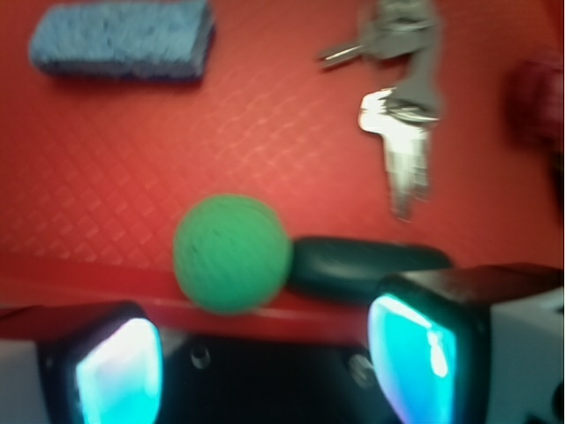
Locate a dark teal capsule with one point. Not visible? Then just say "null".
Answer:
(366,266)
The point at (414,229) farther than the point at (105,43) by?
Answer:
From the viewpoint, the point at (414,229) is farther than the point at (105,43) by approximately 0.026 meters.
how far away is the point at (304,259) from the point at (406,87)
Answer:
The point at (406,87) and the point at (304,259) are 0.087 meters apart.
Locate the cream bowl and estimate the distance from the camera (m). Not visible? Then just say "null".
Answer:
null
